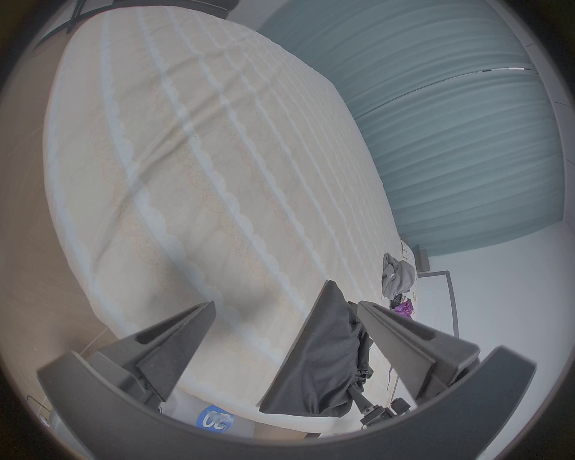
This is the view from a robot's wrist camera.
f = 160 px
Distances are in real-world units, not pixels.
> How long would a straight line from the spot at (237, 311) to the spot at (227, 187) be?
134 mm
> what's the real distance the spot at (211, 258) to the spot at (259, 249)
57 mm
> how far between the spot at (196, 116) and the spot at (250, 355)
281 mm
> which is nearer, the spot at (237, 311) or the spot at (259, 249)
the spot at (237, 311)
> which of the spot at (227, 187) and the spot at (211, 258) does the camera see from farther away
the spot at (227, 187)
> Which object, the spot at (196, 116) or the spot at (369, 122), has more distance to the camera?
the spot at (369, 122)
